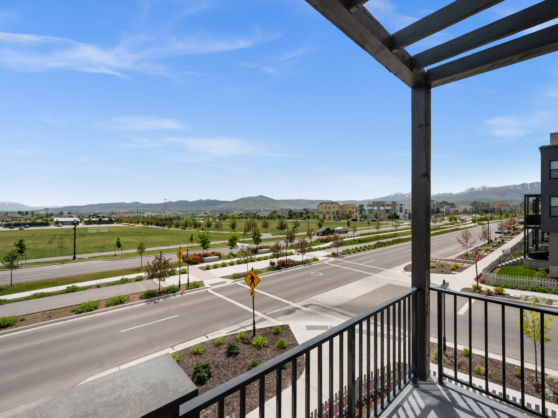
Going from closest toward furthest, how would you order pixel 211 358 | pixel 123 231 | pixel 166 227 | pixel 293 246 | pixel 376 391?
1. pixel 376 391
2. pixel 211 358
3. pixel 293 246
4. pixel 123 231
5. pixel 166 227

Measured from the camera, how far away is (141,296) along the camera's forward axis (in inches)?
507

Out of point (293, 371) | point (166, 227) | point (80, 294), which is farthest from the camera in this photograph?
point (166, 227)

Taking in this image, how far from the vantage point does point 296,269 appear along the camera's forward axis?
711 inches

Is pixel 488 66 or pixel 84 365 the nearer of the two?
pixel 488 66

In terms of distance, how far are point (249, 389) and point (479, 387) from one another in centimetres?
516

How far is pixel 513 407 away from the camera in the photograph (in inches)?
99.5

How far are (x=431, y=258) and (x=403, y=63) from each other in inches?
938

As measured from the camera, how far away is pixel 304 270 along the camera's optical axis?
17.7 meters

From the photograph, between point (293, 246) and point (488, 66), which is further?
point (293, 246)

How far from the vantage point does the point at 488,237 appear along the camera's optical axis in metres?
25.7

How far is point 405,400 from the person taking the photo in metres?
2.55

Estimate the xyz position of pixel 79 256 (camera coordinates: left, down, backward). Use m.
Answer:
(20.34, 4.87, -27.58)

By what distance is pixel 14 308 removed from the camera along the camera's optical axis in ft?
39.4

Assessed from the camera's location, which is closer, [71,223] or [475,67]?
[475,67]

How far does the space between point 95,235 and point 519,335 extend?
58684mm

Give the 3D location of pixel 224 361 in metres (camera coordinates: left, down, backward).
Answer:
(1.43, 4.11, -7.06)

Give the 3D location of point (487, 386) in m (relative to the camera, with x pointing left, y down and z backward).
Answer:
(-2.09, 1.78, -2.51)

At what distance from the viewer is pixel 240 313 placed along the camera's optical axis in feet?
34.2

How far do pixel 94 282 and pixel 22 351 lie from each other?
8503 mm

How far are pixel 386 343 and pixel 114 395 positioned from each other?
808 centimetres

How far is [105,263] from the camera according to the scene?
2322 centimetres

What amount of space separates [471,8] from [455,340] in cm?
299
